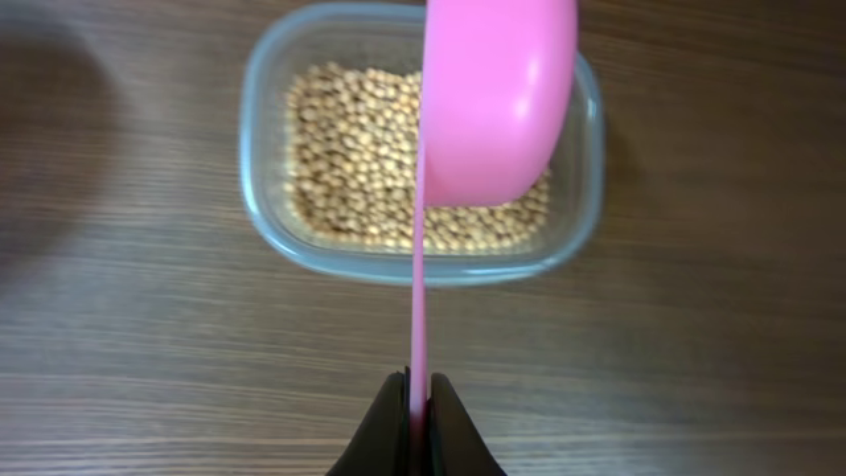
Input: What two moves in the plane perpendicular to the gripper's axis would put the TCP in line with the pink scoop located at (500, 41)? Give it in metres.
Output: 0.02 metres right, 0.07 metres up.
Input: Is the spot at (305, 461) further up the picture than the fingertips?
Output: No.
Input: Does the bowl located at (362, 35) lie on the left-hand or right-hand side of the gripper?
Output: Left.
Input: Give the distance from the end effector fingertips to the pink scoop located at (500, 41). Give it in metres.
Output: ~0.08 metres.
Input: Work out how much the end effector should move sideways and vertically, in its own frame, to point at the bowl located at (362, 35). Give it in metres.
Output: 0.03 metres left, 0.07 metres up.
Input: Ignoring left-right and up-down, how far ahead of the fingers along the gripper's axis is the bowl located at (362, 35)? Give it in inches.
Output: ~6 inches.
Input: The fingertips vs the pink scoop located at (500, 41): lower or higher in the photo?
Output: Lower.
